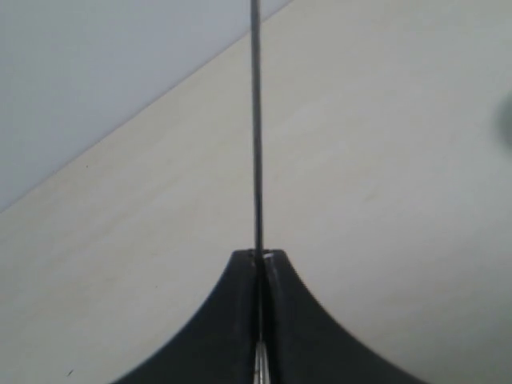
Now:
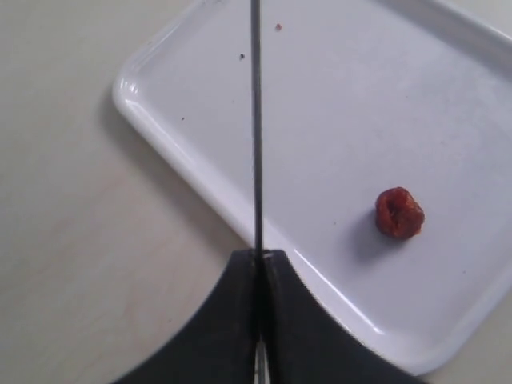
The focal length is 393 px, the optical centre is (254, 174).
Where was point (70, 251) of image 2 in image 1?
[488, 273]
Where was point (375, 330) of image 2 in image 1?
out of view
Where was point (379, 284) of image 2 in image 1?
out of view
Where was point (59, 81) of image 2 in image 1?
[439, 91]
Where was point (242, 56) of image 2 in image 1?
out of view
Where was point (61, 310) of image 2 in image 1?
[487, 337]
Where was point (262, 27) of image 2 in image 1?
out of view
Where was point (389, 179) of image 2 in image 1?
out of view
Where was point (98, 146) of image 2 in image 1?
[504, 162]
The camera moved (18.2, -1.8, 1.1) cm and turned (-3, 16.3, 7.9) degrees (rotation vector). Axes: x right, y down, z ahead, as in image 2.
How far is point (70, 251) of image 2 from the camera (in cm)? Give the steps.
Match in image 1: (488, 273)
Lens distortion: small
With the camera's turn undone = (488, 273) rotated by (3, -16.3, -7.9) degrees = (363, 220)
Parallax in x = 363 - 70 = 293 px
Pixels from centre = 363 - 254 = 109 px
Depth = (focal length * move right - pixels from centre * move ahead) / parallax = (393 * 18.2 - 109 * 1.1) / 293 = (7152.6 - 119.9) / 293 = 7032.7 / 293 = 24.0 cm
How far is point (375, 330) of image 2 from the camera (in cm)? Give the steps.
Match in image 1: out of view, so can't triangulate
Estimated depth ≈ 20.1 cm
